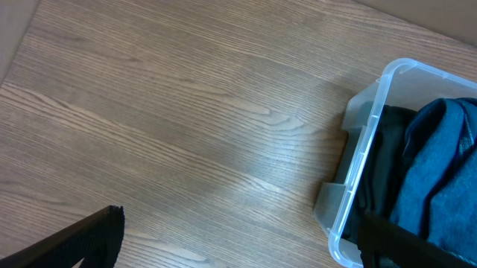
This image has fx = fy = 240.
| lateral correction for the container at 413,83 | right |
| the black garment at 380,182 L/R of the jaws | right |
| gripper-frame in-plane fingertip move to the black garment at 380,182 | 7.4 in right, 5.0 in down |
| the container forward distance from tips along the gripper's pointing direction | 10.7 in |
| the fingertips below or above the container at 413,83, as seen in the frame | below |
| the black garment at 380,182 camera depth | 12.7 in |
